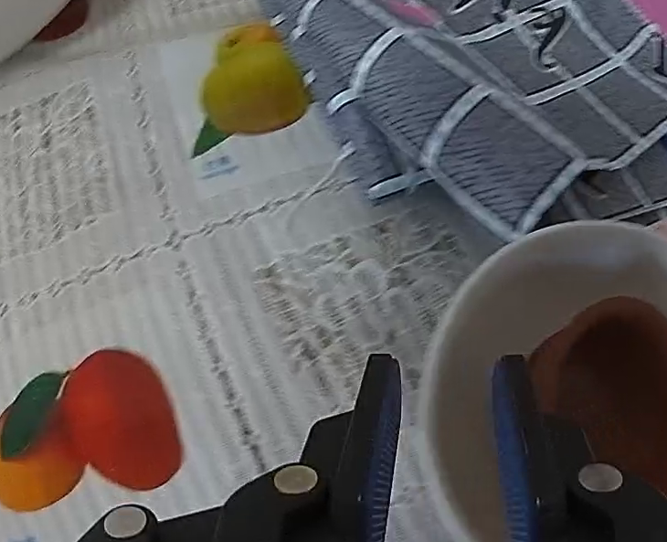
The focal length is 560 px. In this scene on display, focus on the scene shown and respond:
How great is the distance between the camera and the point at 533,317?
162 mm

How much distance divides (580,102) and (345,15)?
0.352 feet

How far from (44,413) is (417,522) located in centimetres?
13.9

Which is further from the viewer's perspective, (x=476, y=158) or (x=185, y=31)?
(x=185, y=31)

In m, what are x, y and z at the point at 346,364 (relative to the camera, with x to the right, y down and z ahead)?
(0.004, 0.033, 0.199)

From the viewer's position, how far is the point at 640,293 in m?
0.163

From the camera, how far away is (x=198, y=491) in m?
0.178

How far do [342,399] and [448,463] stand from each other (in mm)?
67

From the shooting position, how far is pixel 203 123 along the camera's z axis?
0.797ft

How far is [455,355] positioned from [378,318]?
0.063m

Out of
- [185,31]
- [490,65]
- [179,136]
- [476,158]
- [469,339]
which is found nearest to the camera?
[469,339]

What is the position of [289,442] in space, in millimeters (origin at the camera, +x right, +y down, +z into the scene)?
(-17, 58, 186)

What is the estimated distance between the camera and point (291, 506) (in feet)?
0.245

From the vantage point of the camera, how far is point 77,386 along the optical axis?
0.191 m

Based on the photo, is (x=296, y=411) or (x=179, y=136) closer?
(x=296, y=411)

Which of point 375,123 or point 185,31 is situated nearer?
point 375,123

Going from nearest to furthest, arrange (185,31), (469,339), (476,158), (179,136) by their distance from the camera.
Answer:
(469,339) < (476,158) < (179,136) < (185,31)

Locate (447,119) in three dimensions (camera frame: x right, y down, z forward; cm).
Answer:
(3.6, -5.0, 17.7)

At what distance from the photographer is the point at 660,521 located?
0.060 m

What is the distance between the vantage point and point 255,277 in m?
0.212

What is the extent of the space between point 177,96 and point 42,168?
2.84 inches

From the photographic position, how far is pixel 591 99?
0.221m

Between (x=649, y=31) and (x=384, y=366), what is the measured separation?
24.1 cm
